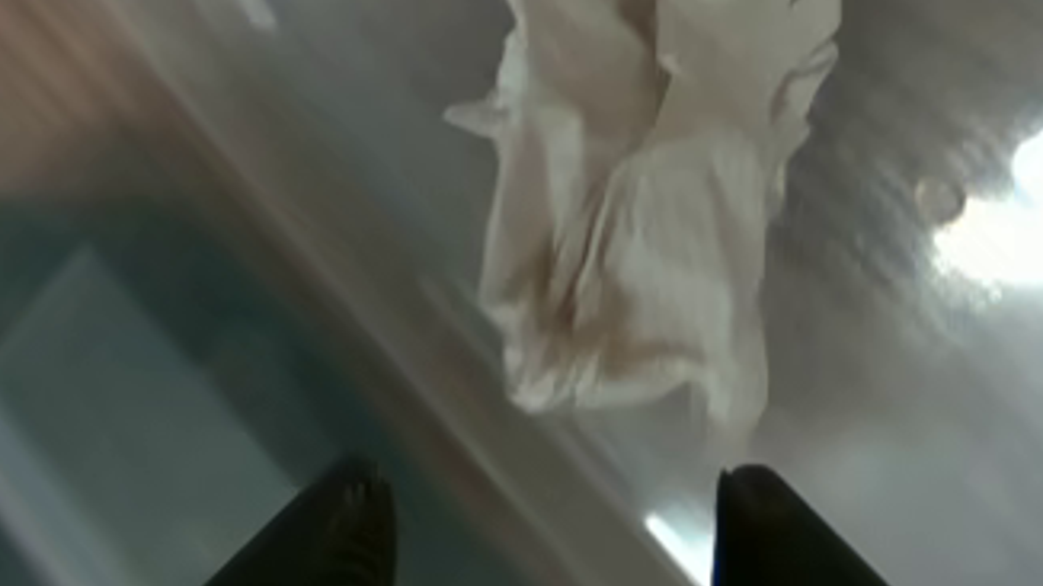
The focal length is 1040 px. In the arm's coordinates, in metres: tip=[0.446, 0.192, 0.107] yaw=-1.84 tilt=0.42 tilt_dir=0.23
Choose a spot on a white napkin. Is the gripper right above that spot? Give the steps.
White napkin: at (628, 318)
Spot straight below the gripper: (618, 371)
Gap right in the image ≈ 0.001 m
Gap up in the image ≈ 0.007 m
Image right, in the arm's axes = (cos(yaw), sin(yaw)) = (cos(-1.84), sin(-1.84)) = (-0.266, -0.964)
Image up, in the arm's axes = (-sin(yaw), cos(yaw)) = (0.964, -0.266)
Move = gap right × image right + gap up × image up = 0.001 × (-0.266, -0.964) + 0.007 × (0.964, -0.266) = (0.006, -0.003) m
Target = tip + move = (0.446, 0.192) + (0.006, -0.003) = (0.452, 0.189) m
Distance to move = √(0.006² + (-0.003)²) = 0.007 m
Lined up (within 0.02 m)? 0.007 < 0.02, so yes
